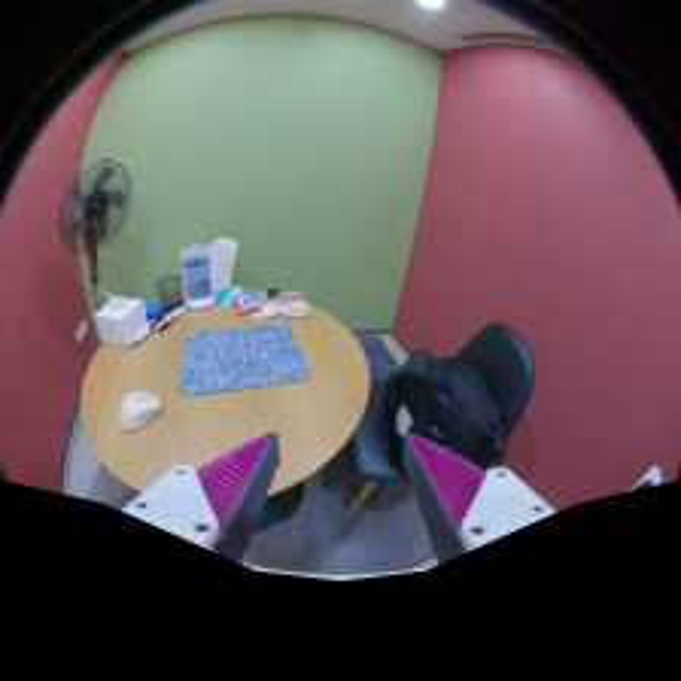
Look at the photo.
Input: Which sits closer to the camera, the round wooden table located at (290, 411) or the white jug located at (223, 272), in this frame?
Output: The round wooden table.
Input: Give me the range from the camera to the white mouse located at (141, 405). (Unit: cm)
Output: 39.6 cm.
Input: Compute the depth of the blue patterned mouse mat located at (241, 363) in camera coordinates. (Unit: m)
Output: 0.604 m.
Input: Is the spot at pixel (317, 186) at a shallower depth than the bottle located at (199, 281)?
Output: Nope.
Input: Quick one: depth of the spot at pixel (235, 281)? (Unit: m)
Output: 1.578 m.
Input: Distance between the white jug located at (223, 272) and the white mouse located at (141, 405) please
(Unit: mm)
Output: 890 mm.
